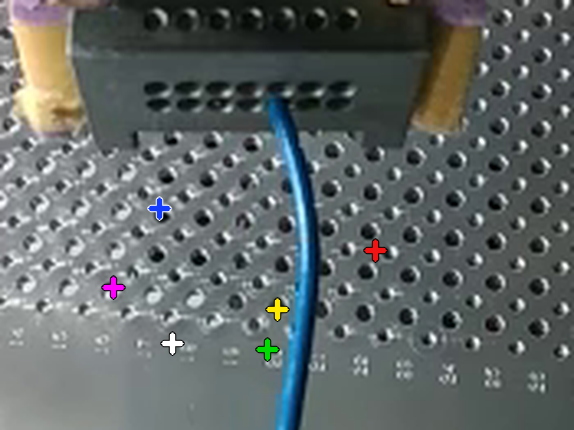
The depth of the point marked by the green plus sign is 451 mm.
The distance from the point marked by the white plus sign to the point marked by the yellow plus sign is 51 mm.
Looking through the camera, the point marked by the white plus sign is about 451 mm away.
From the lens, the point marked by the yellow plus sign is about 461 mm away.
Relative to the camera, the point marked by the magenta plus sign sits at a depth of 461 mm.
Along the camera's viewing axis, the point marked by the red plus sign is 467 mm out.
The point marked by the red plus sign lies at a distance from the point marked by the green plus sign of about 70 mm.
